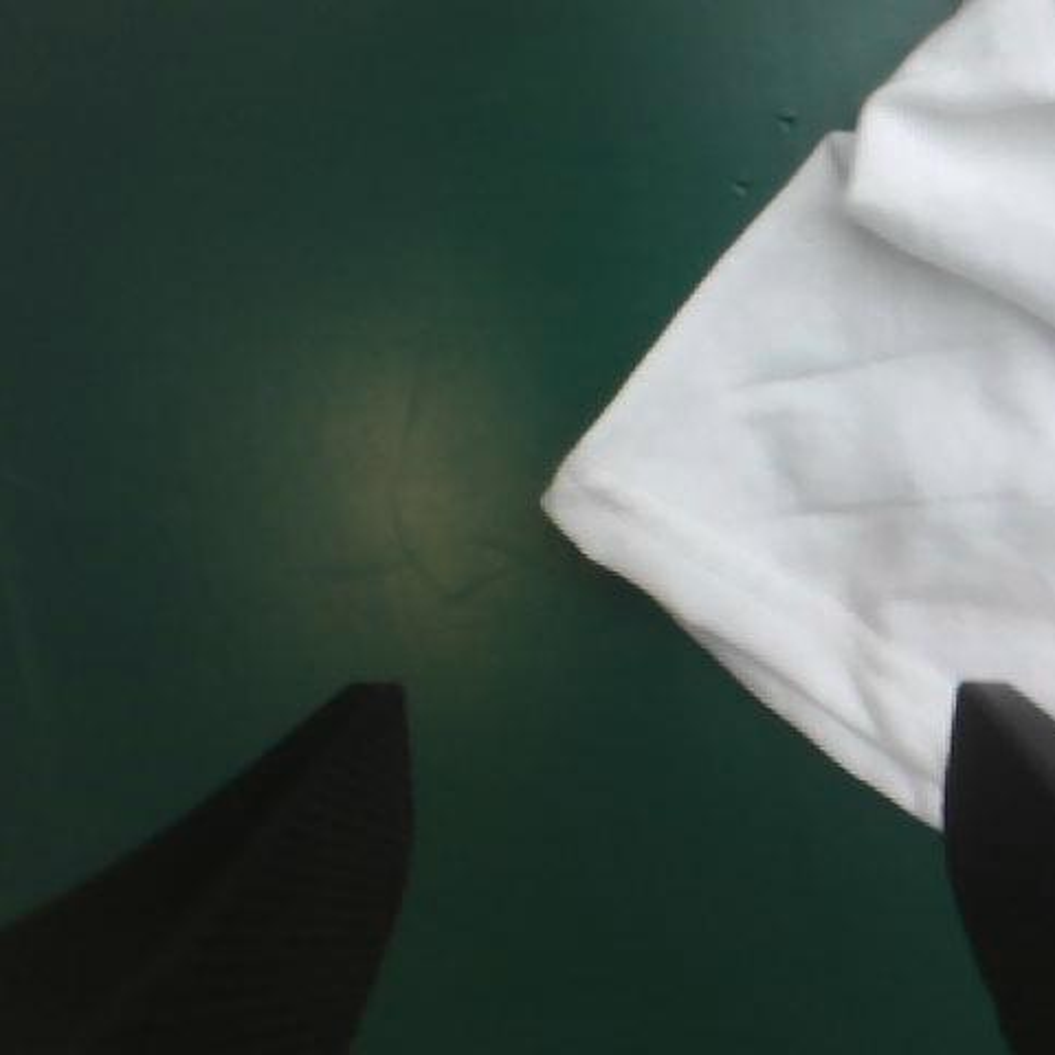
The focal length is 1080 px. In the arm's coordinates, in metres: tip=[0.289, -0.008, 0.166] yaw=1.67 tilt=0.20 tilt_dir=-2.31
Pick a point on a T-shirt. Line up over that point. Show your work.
T-shirt: at (1018, 407)
Where the gripper would land: (742, 538)
Offset right in the picture ≈ 0.050 m
Offset up in the picture ≈ 0.024 m
Picture right, in the arm's axes = (cos(yaw), sin(yaw)) = (cos(1.67), sin(1.67)) = (-0.099, 0.995)
Picture up, in the arm's axes = (-sin(yaw), cos(yaw)) = (-0.995, -0.099)
Move = offset right · picture right + offset up · picture up = 0.050 · (-0.099, 0.995) + 0.024 · (-0.995, -0.099) = (-0.029, 0.047) m
New position = tip + move = (0.289, -0.008) + (-0.029, 0.047) = (0.260, 0.039) m
Length of the move = √((-0.029)² + 0.047²) = 0.055 m
Lined up before the move (within 0.02 m)? 0.055 ≥ 0.02, so no
